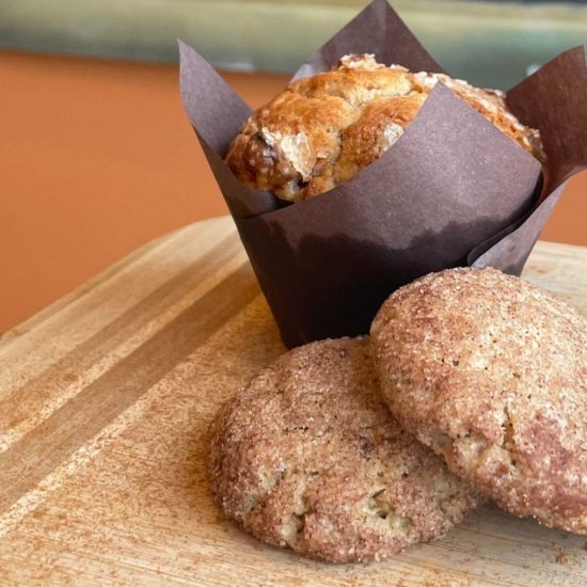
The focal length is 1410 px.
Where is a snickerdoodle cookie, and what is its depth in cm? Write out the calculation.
Location: (329, 462)
Edge pixels: (226, 405), (448, 528)
Apparent size = √((448 − 226)² + (528 − 405)²) = 254 px
True size ≈ 6.0 cm
Depth = focal length × true size ÷ apparent size = 1410 × 6.0 ÷ 254 = 33.3 cm
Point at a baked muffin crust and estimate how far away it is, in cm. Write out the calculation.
Location: (346, 125)
Edge pixels: (228, 153), (502, 93)
Apparent size = √((502 − 228)² + (153 − 93)²) = 280 px
True size ≈ 7.7 cm
Depth = focal length × true size ÷ apparent size = 1410 × 7.7 ÷ 280 = 38.8 cm
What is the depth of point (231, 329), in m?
0.442
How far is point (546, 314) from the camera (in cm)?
34.8
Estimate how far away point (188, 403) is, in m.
0.394
